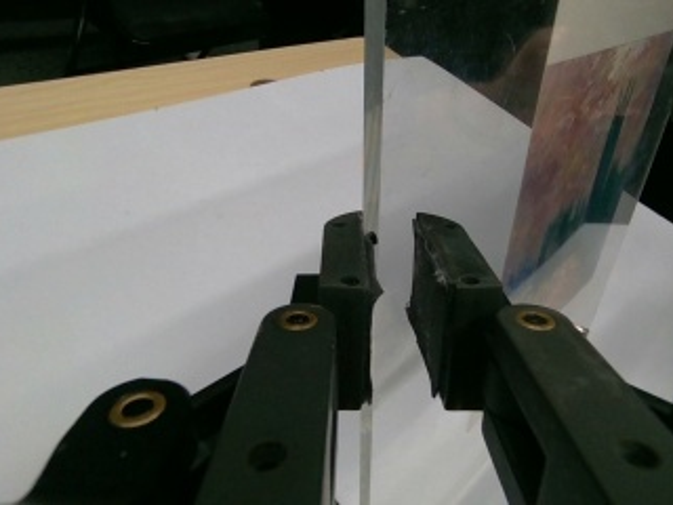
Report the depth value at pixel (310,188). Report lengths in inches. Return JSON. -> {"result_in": 15.7}
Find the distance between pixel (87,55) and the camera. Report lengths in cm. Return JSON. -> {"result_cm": 128.9}
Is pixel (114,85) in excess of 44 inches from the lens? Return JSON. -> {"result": false}
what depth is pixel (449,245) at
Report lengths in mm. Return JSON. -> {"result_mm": 94}
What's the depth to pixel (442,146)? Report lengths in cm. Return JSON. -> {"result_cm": 9.8}
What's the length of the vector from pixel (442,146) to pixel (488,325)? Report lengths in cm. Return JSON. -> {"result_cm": 4.1}
